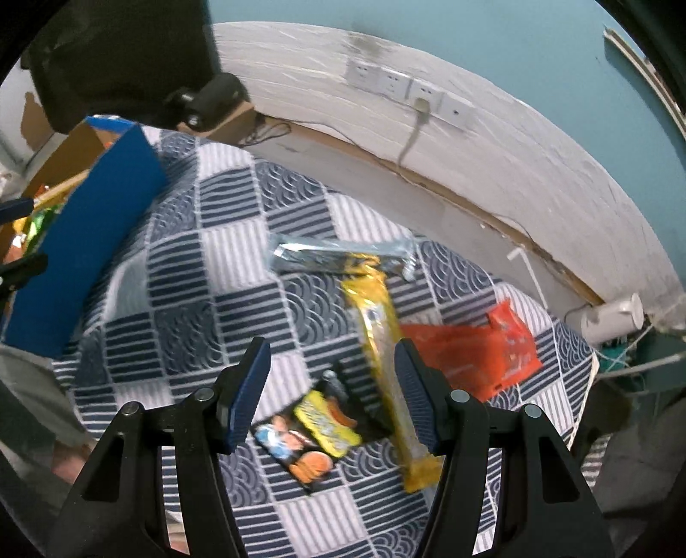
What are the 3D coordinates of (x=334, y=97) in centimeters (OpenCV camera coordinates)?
(0.8, -52.3, 64.3)

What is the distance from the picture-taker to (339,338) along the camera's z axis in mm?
253

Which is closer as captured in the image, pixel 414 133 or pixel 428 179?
pixel 414 133

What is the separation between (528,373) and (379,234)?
0.233 m

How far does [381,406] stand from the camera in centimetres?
23.2

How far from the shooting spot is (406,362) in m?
0.098

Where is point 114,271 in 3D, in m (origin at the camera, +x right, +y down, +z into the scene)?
(-0.274, -0.009, 0.251)

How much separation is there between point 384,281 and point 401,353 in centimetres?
15.0

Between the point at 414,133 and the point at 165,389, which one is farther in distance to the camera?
the point at 414,133

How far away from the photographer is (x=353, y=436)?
19.3cm

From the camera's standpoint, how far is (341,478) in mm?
204

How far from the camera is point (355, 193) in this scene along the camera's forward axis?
76.1 centimetres

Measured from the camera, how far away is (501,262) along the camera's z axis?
69.9cm

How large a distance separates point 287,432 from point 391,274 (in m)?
0.180

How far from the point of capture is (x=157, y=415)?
63 mm

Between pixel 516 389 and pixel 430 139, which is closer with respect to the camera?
pixel 516 389

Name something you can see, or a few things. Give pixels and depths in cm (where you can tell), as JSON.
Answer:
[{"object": "blue-and-white checked cloth", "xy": [206, 309], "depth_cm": 24.7}, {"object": "white cylinder", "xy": [613, 317]}, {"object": "orange-red bag", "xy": [471, 356], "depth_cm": 21.8}, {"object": "silver packet", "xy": [343, 257], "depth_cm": 25.0}, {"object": "long yellow packet", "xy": [381, 343], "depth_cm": 22.2}, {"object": "black snack bag", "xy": [317, 429], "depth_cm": 19.8}]

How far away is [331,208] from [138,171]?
0.247m
